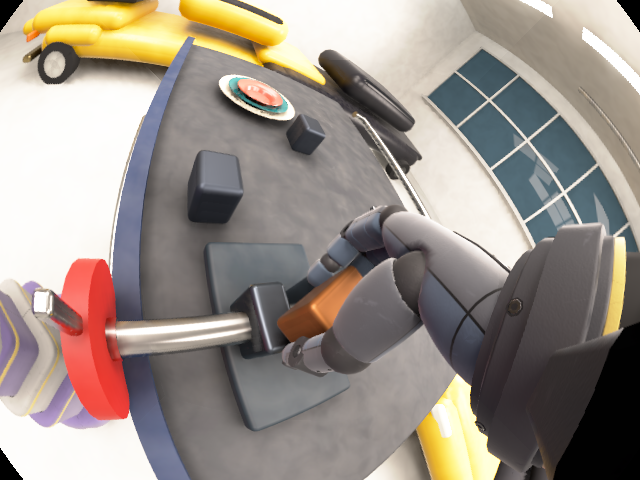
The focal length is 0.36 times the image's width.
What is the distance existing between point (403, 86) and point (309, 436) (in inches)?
269.24

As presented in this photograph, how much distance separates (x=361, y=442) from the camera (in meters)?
0.195

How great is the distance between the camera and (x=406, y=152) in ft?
11.167

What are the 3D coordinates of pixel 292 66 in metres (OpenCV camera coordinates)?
(-0.298, -1.877, 1.984)

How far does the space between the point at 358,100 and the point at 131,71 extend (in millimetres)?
2762

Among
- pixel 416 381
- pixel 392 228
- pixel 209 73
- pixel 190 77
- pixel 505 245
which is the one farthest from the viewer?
pixel 505 245

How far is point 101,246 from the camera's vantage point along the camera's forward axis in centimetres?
81.2

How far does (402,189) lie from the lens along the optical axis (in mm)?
3968

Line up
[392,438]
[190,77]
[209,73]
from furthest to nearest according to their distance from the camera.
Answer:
[209,73] → [190,77] → [392,438]

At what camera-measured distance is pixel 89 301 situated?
0.210 feet

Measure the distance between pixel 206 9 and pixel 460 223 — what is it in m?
5.409

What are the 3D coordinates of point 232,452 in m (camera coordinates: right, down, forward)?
(-0.075, 0.182, 0.126)

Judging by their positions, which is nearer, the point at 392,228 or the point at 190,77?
the point at 392,228

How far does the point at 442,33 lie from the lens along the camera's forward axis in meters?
3.433

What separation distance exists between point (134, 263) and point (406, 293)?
0.198 metres

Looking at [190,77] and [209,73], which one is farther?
[209,73]

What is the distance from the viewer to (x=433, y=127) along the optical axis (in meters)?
4.667

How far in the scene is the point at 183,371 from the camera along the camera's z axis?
146 millimetres

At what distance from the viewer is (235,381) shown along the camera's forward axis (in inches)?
6.03

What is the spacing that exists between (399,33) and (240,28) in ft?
13.611

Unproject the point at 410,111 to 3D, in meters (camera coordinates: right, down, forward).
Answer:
(2.396, -3.402, 5.108)

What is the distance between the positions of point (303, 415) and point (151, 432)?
0.477 ft
